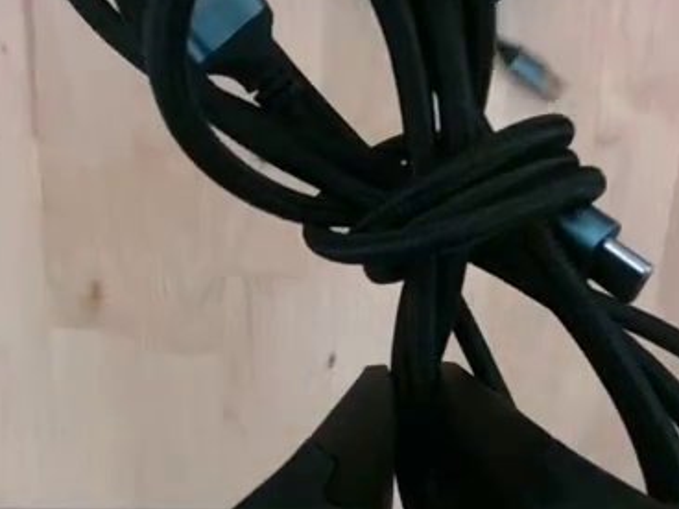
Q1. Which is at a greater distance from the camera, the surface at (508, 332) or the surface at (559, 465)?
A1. The surface at (508, 332) is farther.

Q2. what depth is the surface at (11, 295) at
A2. 31.1 cm, roughly.

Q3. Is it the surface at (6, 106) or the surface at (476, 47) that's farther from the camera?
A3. The more distant is the surface at (6, 106).

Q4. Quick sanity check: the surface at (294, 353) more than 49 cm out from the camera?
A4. no

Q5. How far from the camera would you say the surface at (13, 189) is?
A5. It's roughly 30.2 cm from the lens.

